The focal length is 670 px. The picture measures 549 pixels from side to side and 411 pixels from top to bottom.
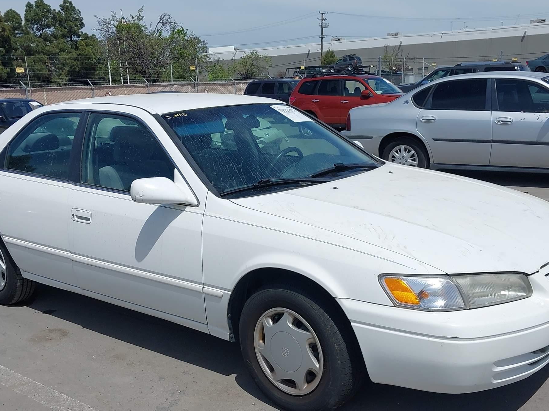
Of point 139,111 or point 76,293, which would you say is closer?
point 139,111

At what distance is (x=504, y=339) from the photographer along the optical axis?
9.82ft

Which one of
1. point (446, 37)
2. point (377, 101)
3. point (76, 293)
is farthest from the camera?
point (446, 37)

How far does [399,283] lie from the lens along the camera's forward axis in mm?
3045

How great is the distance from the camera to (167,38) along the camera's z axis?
44860mm

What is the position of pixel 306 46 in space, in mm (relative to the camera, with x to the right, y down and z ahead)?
(3400, -16786, 71260)

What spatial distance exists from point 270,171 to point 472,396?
1746 millimetres

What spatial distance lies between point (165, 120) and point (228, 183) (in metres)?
0.64

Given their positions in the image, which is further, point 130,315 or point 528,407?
point 130,315

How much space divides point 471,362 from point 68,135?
3127 mm

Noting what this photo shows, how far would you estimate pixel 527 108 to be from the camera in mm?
9217

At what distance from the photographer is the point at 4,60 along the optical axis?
153 feet

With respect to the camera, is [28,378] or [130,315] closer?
[28,378]

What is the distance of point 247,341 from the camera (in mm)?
3596

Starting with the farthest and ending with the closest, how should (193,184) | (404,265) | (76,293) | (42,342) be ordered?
(76,293), (42,342), (193,184), (404,265)

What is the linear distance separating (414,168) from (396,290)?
197cm

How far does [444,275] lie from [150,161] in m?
1.99

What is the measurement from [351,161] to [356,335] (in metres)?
1.73

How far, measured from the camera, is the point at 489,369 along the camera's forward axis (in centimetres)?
301

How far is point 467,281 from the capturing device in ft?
9.99

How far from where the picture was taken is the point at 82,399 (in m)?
3.81

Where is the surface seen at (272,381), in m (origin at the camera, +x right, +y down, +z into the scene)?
(-0.01, 0.96, 3.56)

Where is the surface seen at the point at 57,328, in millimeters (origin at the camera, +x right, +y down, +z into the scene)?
(-1615, 917, 4906)
